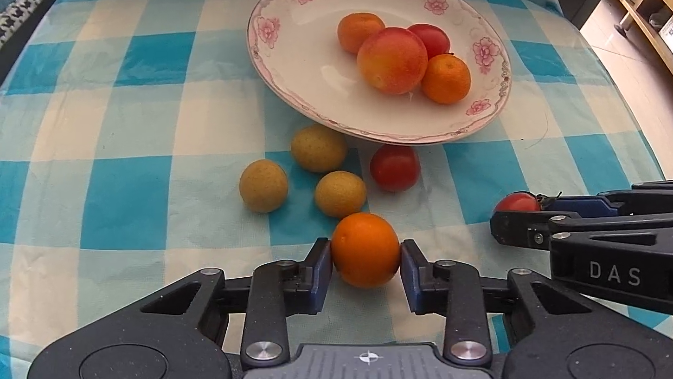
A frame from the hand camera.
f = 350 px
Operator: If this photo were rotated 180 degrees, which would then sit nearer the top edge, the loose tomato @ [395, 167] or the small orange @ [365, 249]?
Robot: the small orange
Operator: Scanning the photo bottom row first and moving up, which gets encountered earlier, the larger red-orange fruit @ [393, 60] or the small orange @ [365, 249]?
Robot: the small orange
